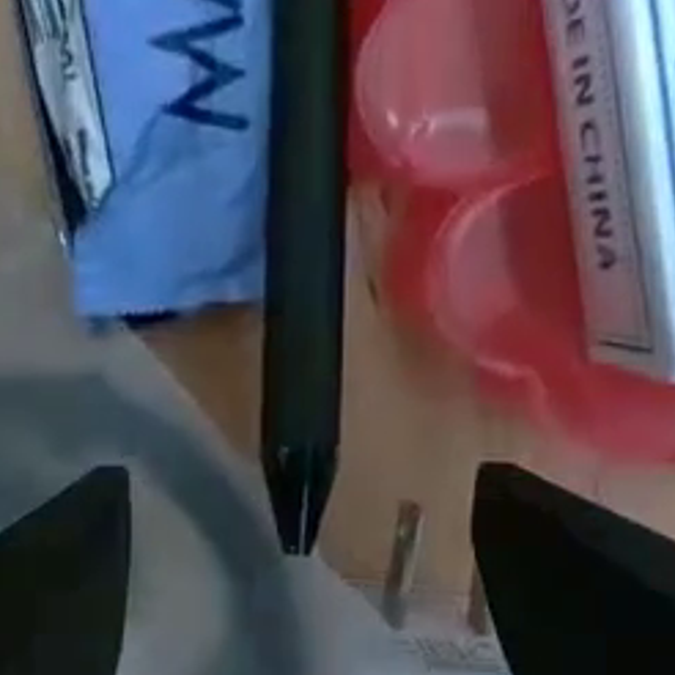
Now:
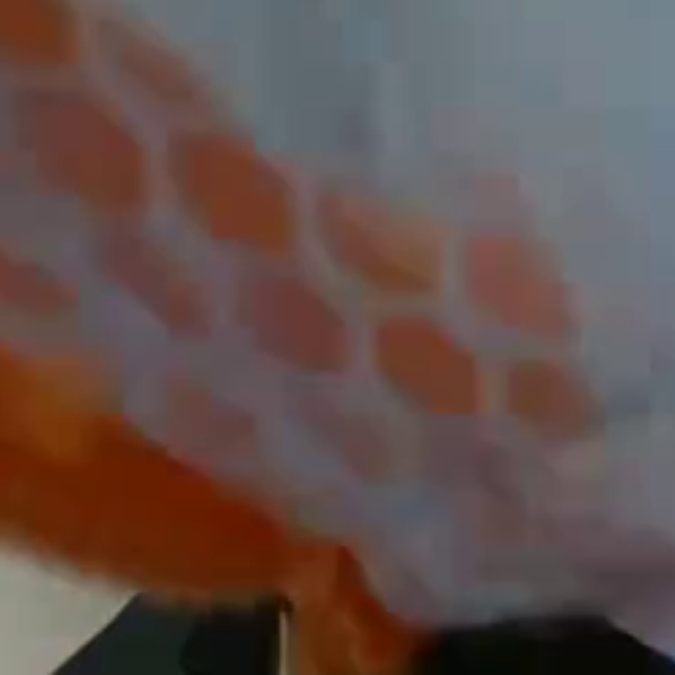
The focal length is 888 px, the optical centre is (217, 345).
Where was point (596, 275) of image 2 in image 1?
out of view
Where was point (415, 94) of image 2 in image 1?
out of view
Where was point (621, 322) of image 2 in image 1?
out of view
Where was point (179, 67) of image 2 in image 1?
out of view
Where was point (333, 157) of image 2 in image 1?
out of view
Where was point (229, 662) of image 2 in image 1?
on the gripper
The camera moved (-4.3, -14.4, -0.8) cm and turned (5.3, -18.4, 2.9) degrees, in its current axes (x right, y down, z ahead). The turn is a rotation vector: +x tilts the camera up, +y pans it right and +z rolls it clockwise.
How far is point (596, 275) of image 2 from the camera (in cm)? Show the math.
Same point in image 1: out of view, so can't triangulate
Estimated depth ≈ 14.4 cm
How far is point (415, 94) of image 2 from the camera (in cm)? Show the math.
Same point in image 1: out of view, so can't triangulate
Estimated depth ≈ 14.6 cm
